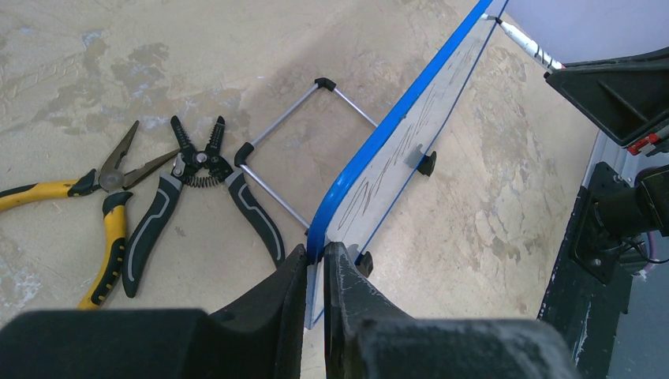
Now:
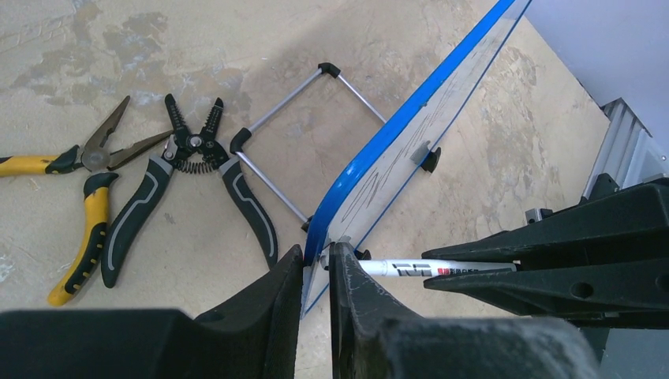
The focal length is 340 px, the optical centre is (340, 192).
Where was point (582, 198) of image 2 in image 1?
[581, 188]
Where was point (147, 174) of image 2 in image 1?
[158, 191]
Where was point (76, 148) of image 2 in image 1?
[94, 171]
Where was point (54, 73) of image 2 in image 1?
[69, 105]
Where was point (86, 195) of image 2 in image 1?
[105, 213]
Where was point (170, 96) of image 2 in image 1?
[175, 118]
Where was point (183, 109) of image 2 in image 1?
[187, 129]
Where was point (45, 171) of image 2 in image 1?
[67, 194]
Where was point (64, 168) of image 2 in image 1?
[84, 191]
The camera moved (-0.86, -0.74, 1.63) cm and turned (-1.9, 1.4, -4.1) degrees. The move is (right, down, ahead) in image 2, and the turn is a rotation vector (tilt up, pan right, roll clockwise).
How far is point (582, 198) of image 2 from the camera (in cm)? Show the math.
Match in image 1: (581, 188)
Lens distortion: small
Without the rotation = (581, 188) rotated by (1.9, -1.4, 4.1) degrees = (569, 194)
Shift in x = 569 - 582 = -13 px
Pixels from centre = 569 - 340 = 229 px
Depth = (focal length * move right - pixels from centre * move ahead) / shift = (340 * (-0.86) - 229 * 1.63) / (-13) = (-292.4 - 373.27) / (-13) = -665.67 / (-13) = 51.2 cm
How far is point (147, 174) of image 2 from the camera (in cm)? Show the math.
Match in image 1: (158, 191)
Lens distortion: small
Without the rotation = (158, 191) rotated by (1.9, -1.4, 4.1) degrees = (148, 166)
Shift in y = 166 - 174 = -8 px, too small to triangulate
Depth by eye: about 26.5 cm
